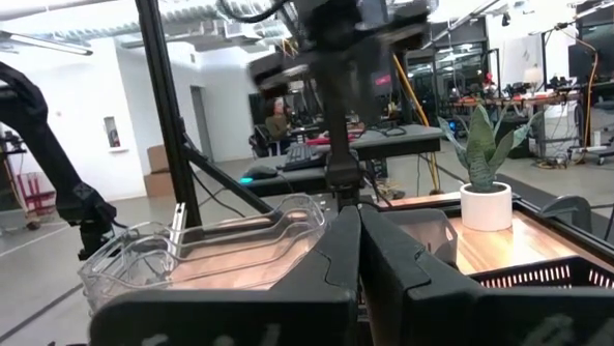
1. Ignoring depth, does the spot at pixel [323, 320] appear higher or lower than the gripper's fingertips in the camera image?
Lower
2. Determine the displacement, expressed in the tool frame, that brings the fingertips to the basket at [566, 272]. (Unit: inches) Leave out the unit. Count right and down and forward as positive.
(11.6, 8.9, 9.8)
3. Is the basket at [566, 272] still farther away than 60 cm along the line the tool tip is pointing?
No
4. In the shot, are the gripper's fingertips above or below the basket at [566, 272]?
Above
